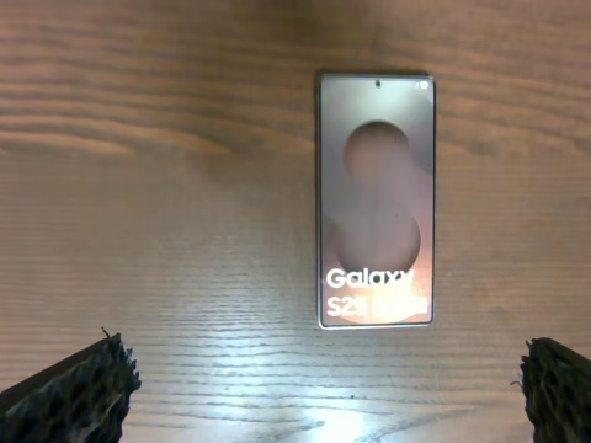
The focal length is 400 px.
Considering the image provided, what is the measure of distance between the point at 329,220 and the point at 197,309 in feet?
0.335

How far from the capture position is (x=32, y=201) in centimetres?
25.1

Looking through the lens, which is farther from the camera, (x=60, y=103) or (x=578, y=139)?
(x=578, y=139)

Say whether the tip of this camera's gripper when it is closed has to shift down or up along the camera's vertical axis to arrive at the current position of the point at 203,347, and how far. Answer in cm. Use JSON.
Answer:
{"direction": "down", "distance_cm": 4.8}

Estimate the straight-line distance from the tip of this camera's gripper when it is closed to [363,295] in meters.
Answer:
0.172

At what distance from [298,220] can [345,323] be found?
0.074 metres

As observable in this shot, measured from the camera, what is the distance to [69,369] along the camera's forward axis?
0.230 feet

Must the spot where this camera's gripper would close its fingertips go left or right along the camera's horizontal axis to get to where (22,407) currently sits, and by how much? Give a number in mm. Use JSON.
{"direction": "left", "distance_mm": 44}

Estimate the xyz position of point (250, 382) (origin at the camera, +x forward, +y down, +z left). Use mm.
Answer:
(265, 106, 29)

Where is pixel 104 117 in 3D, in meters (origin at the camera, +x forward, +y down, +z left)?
(0.251, -0.064, 0.117)

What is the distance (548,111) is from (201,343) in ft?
0.932

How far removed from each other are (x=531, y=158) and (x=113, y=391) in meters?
0.286

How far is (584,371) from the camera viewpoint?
0.072 metres

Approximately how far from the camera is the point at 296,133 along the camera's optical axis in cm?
25.9

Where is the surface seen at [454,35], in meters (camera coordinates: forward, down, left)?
(0.261, -0.125, -0.107)

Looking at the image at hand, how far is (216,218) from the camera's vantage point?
0.847 ft

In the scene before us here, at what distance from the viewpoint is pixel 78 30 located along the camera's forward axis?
248 mm

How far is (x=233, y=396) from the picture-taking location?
264 millimetres

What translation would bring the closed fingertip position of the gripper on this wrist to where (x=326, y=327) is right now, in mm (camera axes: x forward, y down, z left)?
(170, 37, -16)

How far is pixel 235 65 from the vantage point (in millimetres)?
254

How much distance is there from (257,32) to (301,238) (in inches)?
5.25

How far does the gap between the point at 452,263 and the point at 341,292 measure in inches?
3.14

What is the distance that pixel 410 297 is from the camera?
263 millimetres
